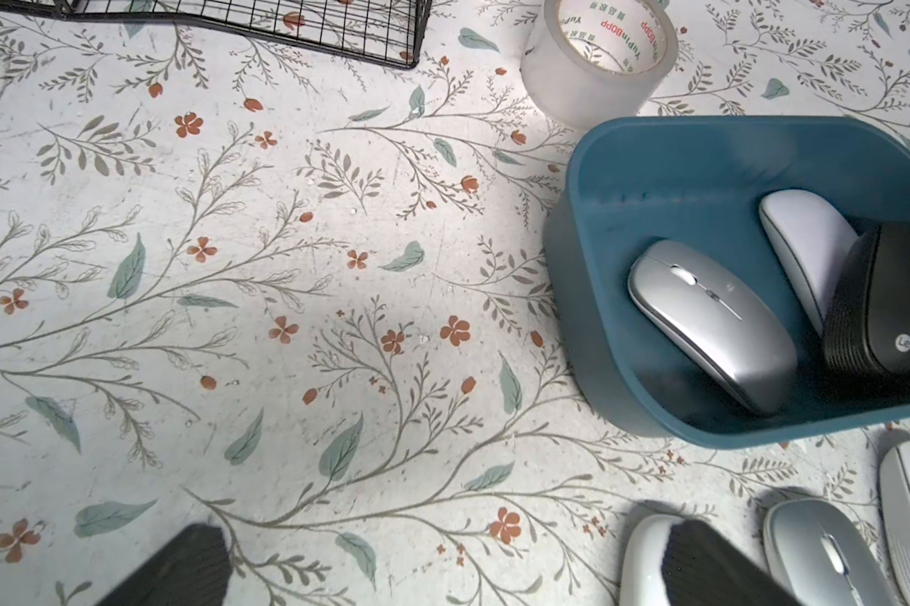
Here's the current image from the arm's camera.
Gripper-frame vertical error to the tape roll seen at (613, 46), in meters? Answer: Go 0.076 m up.
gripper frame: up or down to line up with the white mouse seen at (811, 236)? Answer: Move down.
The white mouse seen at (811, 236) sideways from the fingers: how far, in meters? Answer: My estimate is 0.243 m to the right.
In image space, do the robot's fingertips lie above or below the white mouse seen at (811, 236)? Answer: The robot's fingertips appear below the white mouse seen at (811, 236) in the photo.
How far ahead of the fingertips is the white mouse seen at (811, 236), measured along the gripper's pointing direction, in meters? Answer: 0.221 m ahead.
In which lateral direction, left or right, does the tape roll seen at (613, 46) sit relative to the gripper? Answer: That's right.
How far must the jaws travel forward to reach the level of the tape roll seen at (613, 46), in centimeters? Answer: Around 33.1 cm forward.
